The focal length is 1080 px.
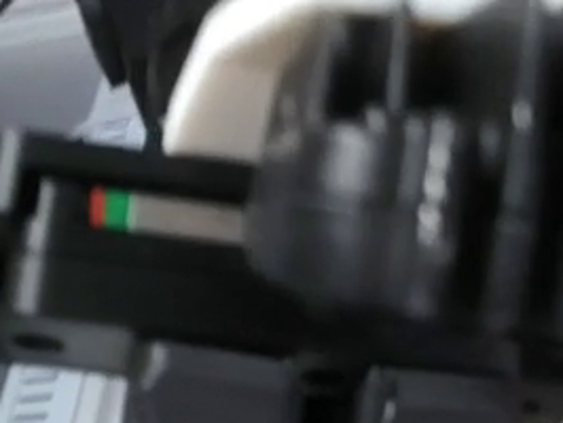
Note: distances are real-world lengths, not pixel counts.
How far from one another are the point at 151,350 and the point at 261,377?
1.5 centimetres

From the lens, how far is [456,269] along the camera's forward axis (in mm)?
69

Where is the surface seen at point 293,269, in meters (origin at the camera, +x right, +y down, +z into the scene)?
(0.001, 0.004, 0.075)

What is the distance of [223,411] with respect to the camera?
5.39 inches

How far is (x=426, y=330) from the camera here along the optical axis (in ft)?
0.471

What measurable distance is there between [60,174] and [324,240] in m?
0.080

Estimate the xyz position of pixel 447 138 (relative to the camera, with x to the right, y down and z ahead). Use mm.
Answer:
(11, -5, 68)

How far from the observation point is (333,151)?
0.070 metres

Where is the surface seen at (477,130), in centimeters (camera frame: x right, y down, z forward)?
(1.3, -0.5, 6.9)

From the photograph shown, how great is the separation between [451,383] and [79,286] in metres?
0.050

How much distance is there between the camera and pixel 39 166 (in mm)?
143

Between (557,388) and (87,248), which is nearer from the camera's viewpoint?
(87,248)

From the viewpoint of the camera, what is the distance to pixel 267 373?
5.45 inches

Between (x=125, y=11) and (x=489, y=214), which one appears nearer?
(x=489, y=214)

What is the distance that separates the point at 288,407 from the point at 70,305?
3.1cm

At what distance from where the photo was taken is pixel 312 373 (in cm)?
14.7

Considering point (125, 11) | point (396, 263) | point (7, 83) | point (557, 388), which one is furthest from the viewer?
point (7, 83)

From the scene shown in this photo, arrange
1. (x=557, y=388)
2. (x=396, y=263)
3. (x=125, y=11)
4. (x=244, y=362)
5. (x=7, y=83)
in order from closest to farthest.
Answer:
(x=396, y=263), (x=244, y=362), (x=557, y=388), (x=125, y=11), (x=7, y=83)

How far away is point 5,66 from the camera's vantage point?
0.712 meters

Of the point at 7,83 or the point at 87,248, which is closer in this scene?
the point at 87,248

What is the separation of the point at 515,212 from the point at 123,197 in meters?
0.086

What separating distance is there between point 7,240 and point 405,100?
0.083 metres

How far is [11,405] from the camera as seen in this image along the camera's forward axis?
0.473 metres
